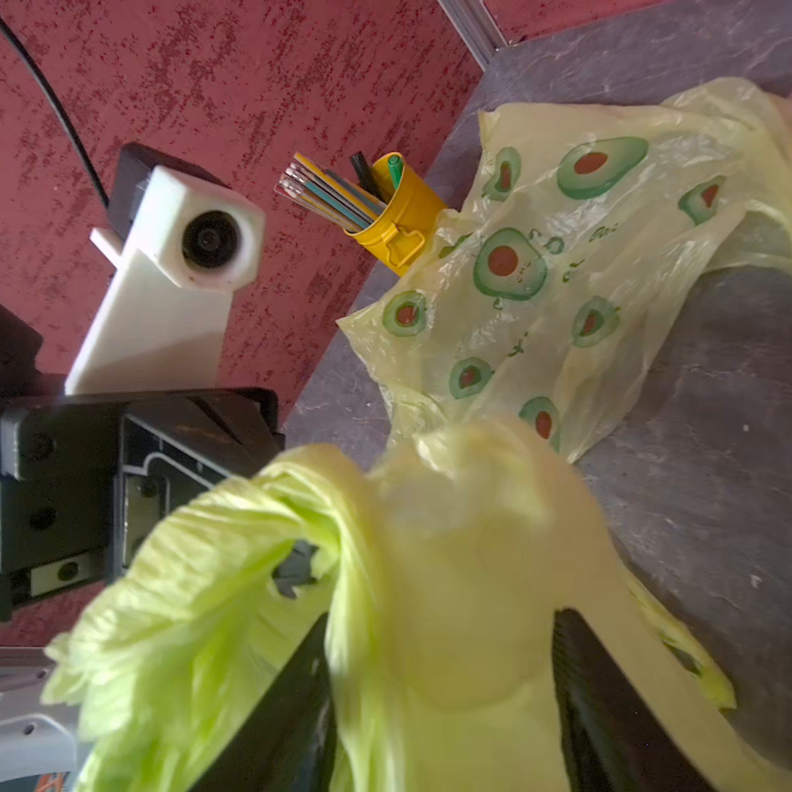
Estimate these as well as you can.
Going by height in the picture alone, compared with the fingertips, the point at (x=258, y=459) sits higher.
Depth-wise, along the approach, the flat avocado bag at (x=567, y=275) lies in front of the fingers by 31 centimetres.
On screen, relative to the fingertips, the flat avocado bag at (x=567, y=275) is higher.
